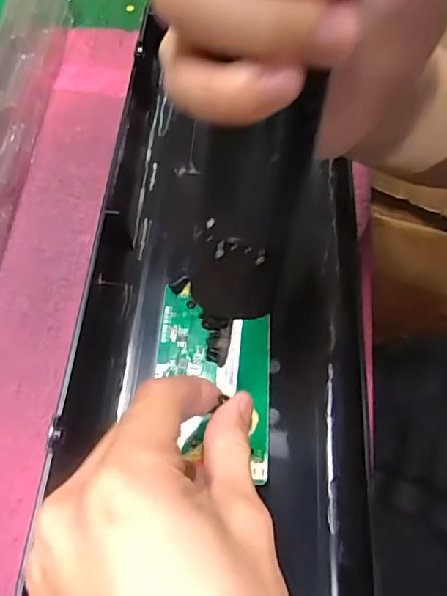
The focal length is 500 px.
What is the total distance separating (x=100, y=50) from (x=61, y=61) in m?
0.03

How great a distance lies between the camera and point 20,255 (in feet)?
1.02

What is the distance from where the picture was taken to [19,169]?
339 mm

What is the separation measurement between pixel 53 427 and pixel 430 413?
355 millimetres

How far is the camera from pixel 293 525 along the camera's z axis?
0.26m

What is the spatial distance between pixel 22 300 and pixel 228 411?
163 mm

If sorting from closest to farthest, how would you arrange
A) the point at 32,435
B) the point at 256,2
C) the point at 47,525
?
the point at 256,2 → the point at 47,525 → the point at 32,435

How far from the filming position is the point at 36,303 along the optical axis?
0.972 ft

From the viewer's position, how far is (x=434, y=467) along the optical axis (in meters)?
0.42

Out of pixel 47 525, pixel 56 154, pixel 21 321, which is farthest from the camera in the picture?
pixel 56 154

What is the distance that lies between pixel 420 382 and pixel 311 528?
25.2 centimetres

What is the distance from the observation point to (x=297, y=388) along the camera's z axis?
0.30m

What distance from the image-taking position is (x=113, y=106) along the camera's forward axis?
1.191 ft

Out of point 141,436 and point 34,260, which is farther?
point 34,260

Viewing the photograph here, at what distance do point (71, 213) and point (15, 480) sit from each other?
6.48 inches

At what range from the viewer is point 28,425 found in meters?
0.26

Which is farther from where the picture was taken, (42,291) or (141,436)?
(42,291)

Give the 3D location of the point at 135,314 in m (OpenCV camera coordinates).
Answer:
(-0.050, 0.010, 0.283)

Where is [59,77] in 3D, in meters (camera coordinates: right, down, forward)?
(-0.126, -0.170, 0.380)

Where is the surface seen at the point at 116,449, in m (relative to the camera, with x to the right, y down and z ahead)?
(-0.031, 0.044, 0.145)

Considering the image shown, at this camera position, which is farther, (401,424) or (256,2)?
(401,424)

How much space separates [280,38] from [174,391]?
0.372ft

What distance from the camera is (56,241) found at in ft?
1.03
